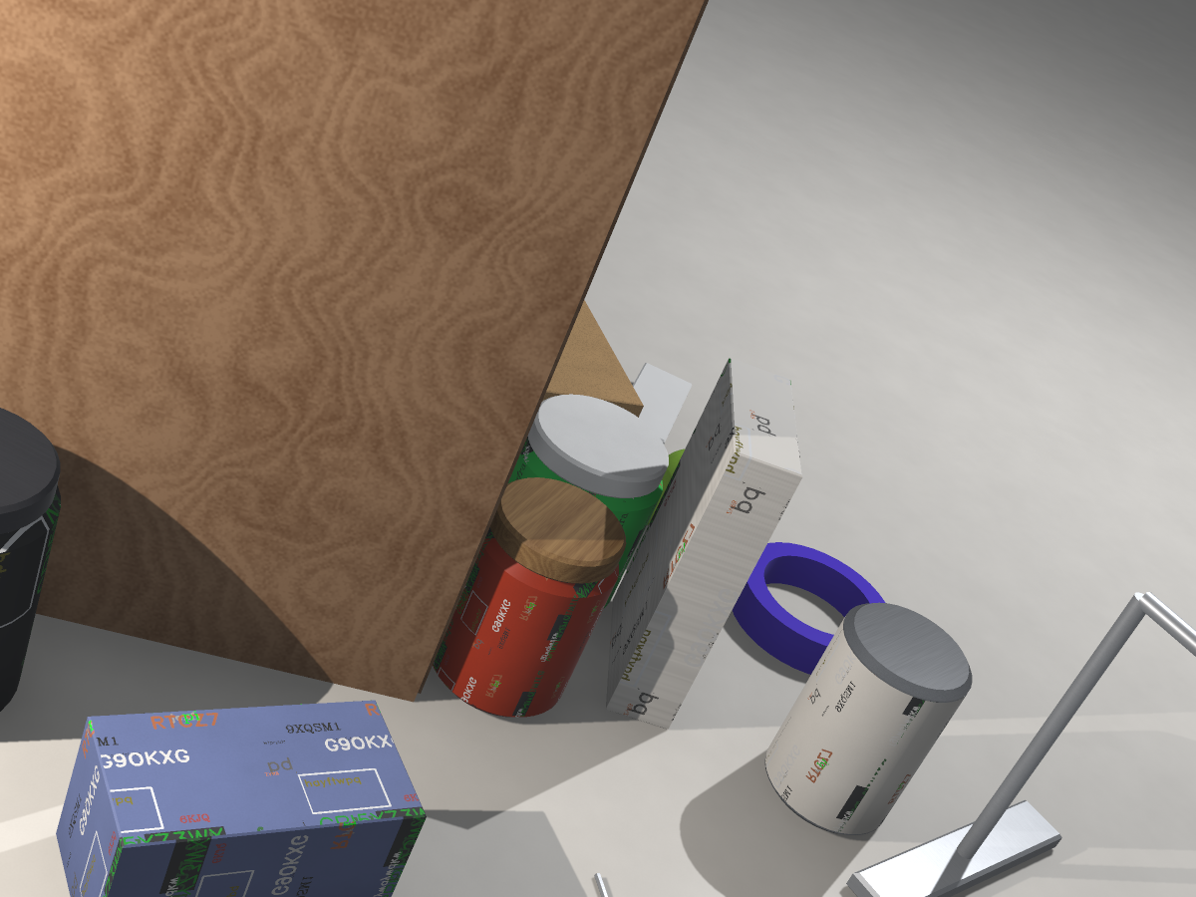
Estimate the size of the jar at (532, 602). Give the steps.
Physical size ~ 12.6 cm
Edge pixels: (487, 712), (580, 488)
Size in pixels = sqrt((580 - 487)**2 + (712 - 488)**2) = 243 px
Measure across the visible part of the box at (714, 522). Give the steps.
Physical size ~ 20.5 cm
Edge pixels: (623, 713), (784, 377)
Size in pixels = sqrt((784 - 623)**2 + (713 - 377)**2) = 373 px
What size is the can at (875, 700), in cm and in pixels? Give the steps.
Physical size ~ 12.6 cm
Edge pixels: (800, 817), (928, 620)
Size in pixels = sqrt((928 - 800)**2 + (817 - 620)**2) = 235 px
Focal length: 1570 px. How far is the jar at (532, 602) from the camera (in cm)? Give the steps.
Depth = focal length * physical size / size in pixels = 1570 * 12.6 / 243 = 81.4 cm
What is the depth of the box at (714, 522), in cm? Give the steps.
Depth = focal length * physical size / size in pixels = 1570 * 20.5 / 373 = 86.3 cm
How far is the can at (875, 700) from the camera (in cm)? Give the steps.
Depth = focal length * physical size / size in pixels = 1570 * 12.6 / 235 = 84.2 cm
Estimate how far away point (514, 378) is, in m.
0.71
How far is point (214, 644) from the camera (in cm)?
78.4
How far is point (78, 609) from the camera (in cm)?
76.7
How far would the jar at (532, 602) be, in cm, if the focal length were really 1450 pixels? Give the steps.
Depth = focal length * physical size / size in pixels = 1450 * 12.6 / 243 = 75.2 cm
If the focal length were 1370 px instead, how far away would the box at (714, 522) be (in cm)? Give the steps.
Depth = focal length * physical size / size in pixels = 1370 * 20.5 / 373 = 75.3 cm
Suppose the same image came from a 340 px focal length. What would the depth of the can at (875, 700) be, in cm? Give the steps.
Depth = focal length * physical size / size in pixels = 340 * 12.6 / 235 = 18.2 cm
